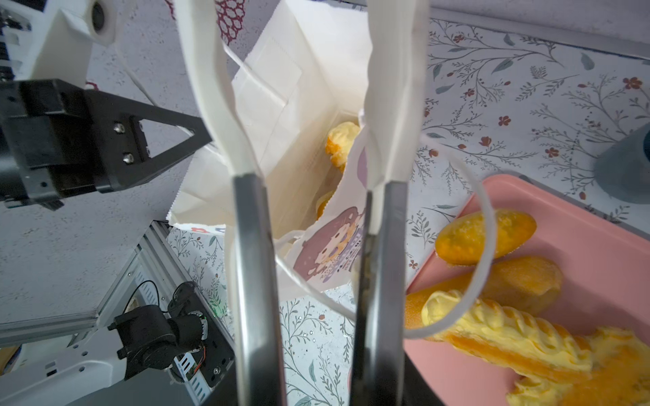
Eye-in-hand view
> Straight-line distance from the fingertips of the gripper to the small frilly yellow pastry at pixel [461, 237]: greater than 640 millimetres?
(A) No
(B) Yes
(A) No
> Should the pink tray at pixel [468, 381] be moved right or left so that it lands in the horizontal middle of the photo?
(A) left
(B) right
(A) left
> Does pushing the gripper 60 millimetres ahead make its fingertips undershoot the pink tray at pixel [468, 381]?
(A) No
(B) Yes
(B) Yes
> Tell me if the small frilly yellow pastry at pixel [461, 237] is up or down from the pink tray at pixel [468, 381] in this photo.
(A) down
(B) up
(B) up
